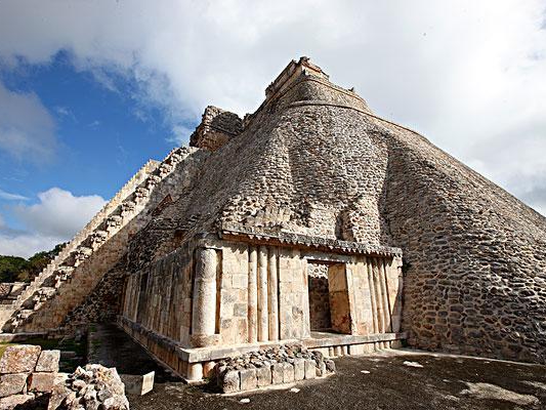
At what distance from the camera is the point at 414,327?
328 inches

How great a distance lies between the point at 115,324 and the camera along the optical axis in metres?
13.0

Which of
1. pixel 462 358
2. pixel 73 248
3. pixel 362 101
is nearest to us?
pixel 462 358

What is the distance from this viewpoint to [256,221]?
769 cm

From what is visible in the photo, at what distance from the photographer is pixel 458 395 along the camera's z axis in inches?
175

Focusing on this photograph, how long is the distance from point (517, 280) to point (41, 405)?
9.95 meters

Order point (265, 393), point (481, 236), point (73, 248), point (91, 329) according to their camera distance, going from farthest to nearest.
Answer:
1. point (73, 248)
2. point (91, 329)
3. point (481, 236)
4. point (265, 393)

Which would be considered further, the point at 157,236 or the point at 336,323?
the point at 157,236

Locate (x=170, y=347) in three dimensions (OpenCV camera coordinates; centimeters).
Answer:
(-210, 291, 576)

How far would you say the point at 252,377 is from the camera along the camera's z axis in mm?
4644

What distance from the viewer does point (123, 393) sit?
11.8 ft

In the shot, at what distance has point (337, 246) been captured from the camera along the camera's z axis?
752cm

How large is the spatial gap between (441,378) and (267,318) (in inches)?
132

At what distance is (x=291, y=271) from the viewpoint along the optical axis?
6.57 m

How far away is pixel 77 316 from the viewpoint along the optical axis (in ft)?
41.4

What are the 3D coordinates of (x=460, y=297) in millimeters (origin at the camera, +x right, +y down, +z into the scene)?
(5051, 2496, 7771)

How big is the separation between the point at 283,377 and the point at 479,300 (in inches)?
228

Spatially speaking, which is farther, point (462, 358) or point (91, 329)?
point (91, 329)

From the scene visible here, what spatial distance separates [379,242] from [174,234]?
30.7ft

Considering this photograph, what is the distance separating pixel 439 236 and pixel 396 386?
5825 millimetres

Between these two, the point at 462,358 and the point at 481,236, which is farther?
the point at 481,236

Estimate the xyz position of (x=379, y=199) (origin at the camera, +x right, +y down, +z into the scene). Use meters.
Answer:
(4.62, -0.25, 12.45)

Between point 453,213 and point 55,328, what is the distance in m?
16.3
